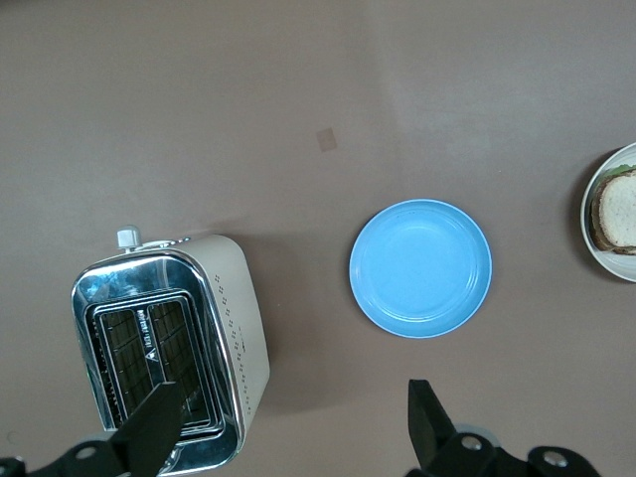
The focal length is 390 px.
camera proximity point (x=134, y=274) vs point (x=499, y=123)	point (x=134, y=274)
camera range to point (x=572, y=386)	57.3 cm
depth reading for point (x=171, y=109)	54.9 cm
true distance point (x=572, y=386) to point (x=8, y=339)	86.8 cm
point (x=189, y=39) depth value	53.7 cm
viewer distance to point (x=8, y=339)	59.5 cm
direct distance point (x=499, y=123)–point (x=189, y=39)	45.1 cm
point (x=247, y=232) to point (x=134, y=274) dist	20.1 cm
